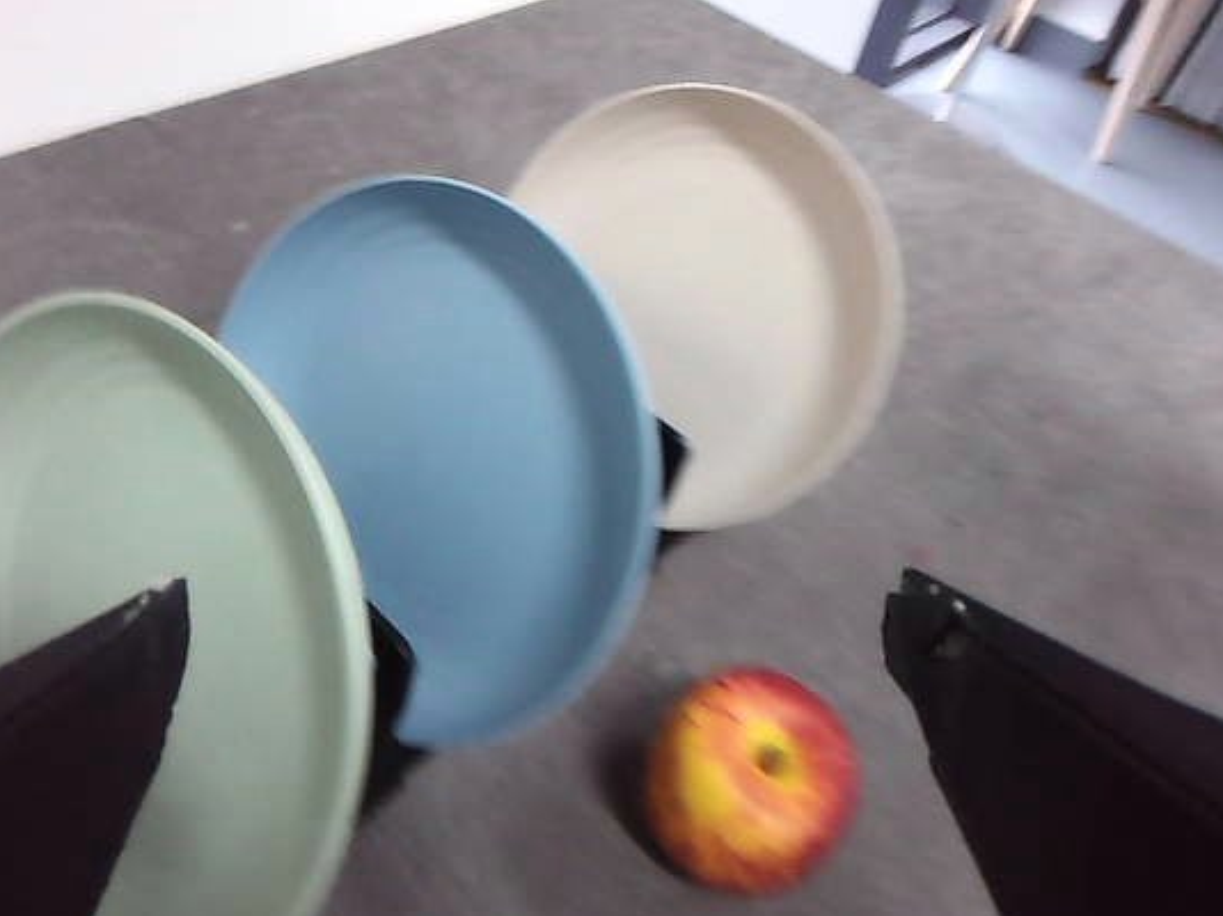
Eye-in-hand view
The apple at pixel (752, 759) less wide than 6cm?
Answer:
Nope.
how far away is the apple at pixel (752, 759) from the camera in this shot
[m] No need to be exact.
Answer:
0.36m.
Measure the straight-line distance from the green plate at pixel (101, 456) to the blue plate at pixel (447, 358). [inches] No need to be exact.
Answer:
5in.
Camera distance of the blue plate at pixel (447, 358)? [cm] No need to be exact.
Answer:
39cm.
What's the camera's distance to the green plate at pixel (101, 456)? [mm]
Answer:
341mm.
